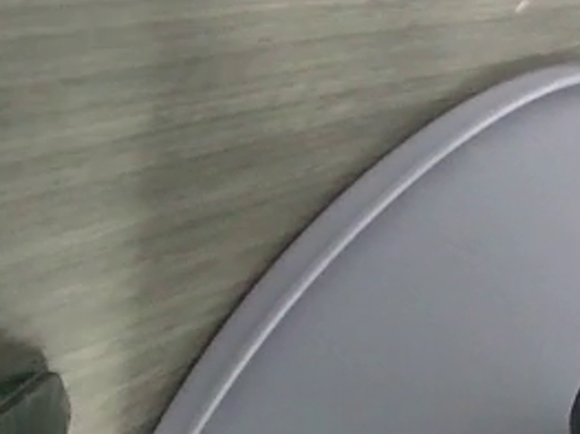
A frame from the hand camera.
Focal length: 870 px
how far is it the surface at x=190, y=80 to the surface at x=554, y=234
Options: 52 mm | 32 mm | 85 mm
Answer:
85 mm
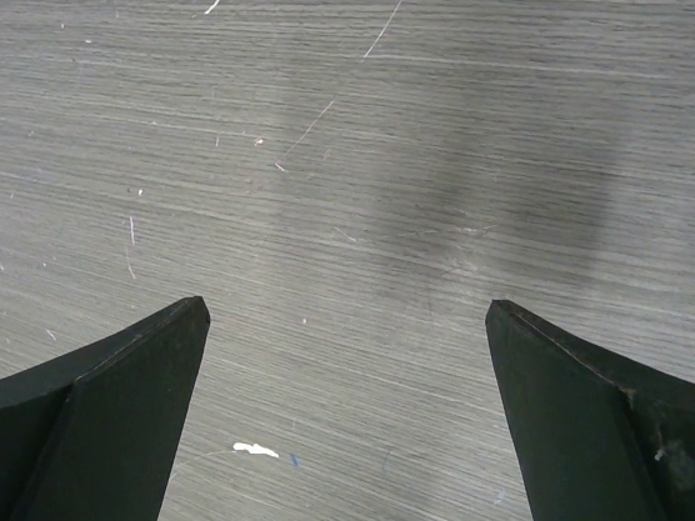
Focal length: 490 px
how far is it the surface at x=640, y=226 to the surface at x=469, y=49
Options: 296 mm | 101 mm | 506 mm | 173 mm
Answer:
101 mm
